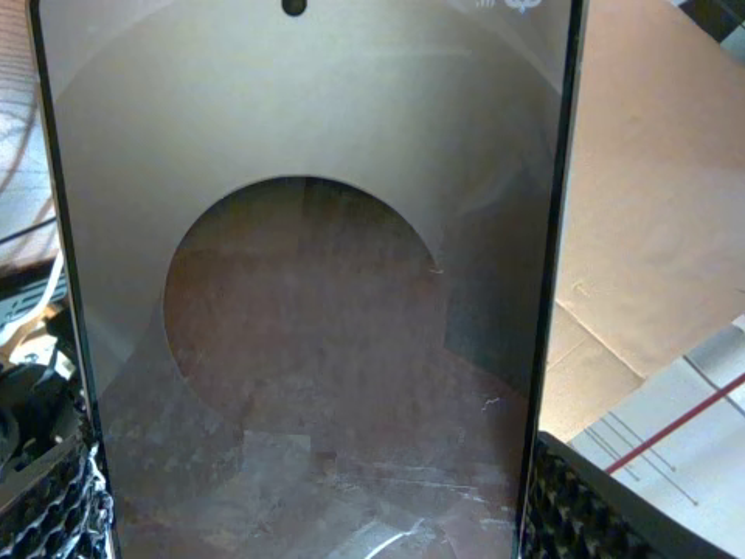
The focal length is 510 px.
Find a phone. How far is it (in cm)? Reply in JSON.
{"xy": [311, 145], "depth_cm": 7.7}
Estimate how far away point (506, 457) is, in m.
0.09
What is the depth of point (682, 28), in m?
0.69
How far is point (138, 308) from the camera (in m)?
0.09
